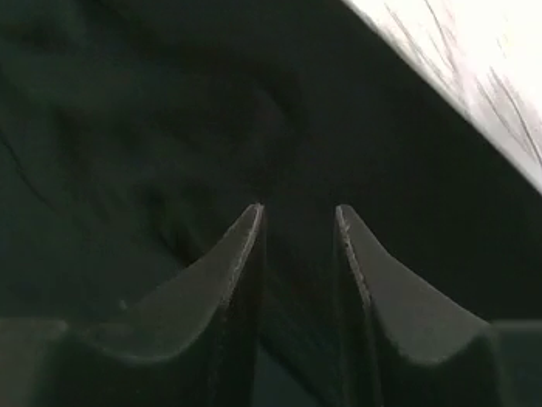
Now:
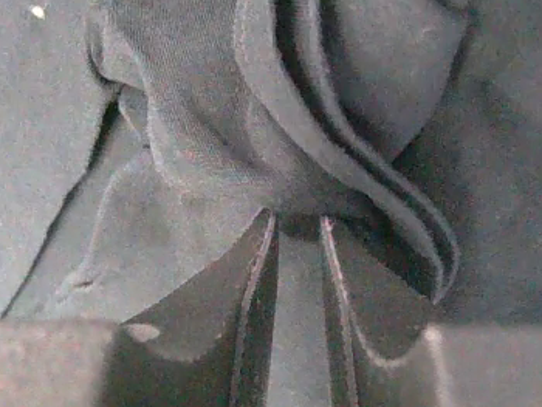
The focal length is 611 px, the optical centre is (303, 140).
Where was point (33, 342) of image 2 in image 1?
on the gripper
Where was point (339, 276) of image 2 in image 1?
on the gripper
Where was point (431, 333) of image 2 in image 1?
on the gripper
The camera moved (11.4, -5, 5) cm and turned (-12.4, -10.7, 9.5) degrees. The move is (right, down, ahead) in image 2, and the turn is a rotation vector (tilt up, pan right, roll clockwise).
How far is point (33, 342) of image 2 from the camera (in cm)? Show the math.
Match in image 1: it moves with the camera, so can't triangulate
Depth by eye ≈ 3.4 cm
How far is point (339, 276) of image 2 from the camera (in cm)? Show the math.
Match in image 1: it moves with the camera, so can't triangulate
Depth by eye ≈ 10.0 cm
